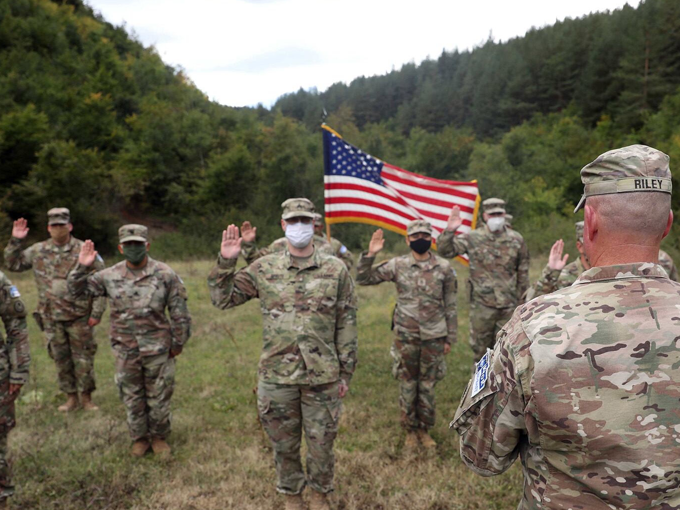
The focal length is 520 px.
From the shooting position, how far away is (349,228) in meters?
28.4

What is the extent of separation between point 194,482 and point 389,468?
1.94 meters

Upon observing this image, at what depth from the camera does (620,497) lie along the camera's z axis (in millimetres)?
1728

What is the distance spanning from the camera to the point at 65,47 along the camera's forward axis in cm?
3786

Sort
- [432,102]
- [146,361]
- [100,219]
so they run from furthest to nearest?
[432,102] → [100,219] → [146,361]

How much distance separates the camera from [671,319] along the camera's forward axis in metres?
1.69

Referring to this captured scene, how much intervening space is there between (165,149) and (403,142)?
22.1m

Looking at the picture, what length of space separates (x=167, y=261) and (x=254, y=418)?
19.4 metres

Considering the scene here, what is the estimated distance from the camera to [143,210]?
33539 mm

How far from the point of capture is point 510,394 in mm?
1856

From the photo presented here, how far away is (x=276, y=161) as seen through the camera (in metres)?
32.2

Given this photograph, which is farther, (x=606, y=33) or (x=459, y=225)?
(x=606, y=33)

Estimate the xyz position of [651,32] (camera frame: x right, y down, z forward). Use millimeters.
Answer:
(24109, -17227, 38684)

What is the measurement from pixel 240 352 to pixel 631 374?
29.3ft

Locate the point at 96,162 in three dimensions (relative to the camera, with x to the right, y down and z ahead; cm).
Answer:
(-1336, -510, 2859)

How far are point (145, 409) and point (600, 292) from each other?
5.24 m

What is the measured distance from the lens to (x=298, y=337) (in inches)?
165

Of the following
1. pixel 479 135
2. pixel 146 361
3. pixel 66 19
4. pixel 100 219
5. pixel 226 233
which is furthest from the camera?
pixel 479 135

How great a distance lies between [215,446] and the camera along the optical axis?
6.00 meters

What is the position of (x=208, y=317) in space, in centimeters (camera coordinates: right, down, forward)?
(-323, 150, 1297)

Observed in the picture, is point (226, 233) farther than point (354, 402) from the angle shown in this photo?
No

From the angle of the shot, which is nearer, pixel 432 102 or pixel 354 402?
pixel 354 402

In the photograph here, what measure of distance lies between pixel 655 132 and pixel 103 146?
3581 cm
